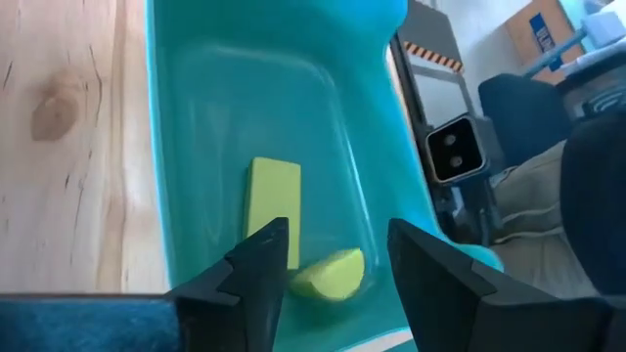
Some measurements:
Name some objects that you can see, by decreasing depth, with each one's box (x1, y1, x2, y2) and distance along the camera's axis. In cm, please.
- cardboard box: [505, 0, 584, 84]; 250.9 cm
- dark blue chair: [478, 74, 572, 167]; 104.7 cm
- teal plastic bin: [147, 0, 445, 351]; 23.7 cm
- yellow-green wedge block: [245, 157, 301, 270]; 17.7 cm
- yellow-green wedge block: [291, 248, 365, 302]; 16.7 cm

